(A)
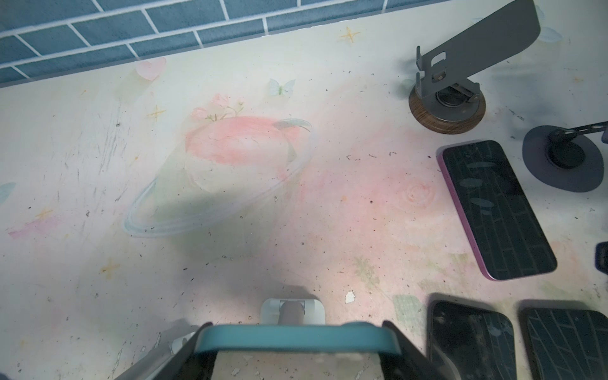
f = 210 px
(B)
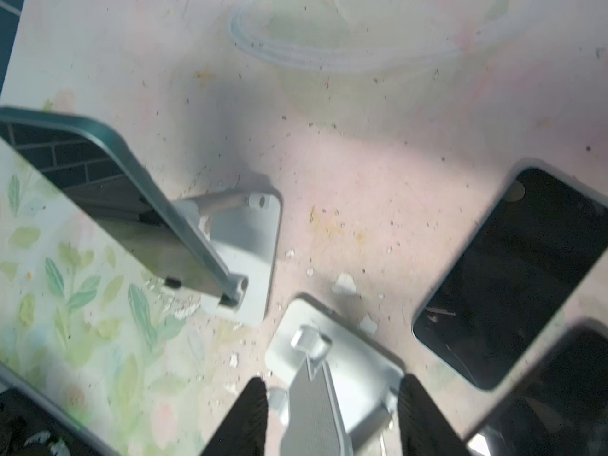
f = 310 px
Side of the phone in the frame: right.
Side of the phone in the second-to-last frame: right.
